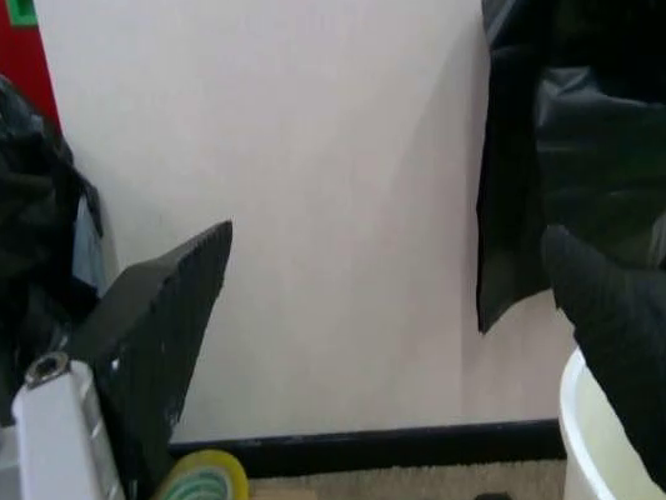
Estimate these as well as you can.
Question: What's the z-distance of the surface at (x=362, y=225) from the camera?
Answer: 50.5 cm

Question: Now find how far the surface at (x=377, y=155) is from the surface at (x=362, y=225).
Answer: 6.9 cm

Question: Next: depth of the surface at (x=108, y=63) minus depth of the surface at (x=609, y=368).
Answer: 36.8 cm

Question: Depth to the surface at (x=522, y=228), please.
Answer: 46.7 cm

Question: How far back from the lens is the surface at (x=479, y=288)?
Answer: 44.8 cm

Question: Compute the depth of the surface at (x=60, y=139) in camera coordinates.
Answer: 47.4 cm

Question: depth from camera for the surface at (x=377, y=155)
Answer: 47.9 cm

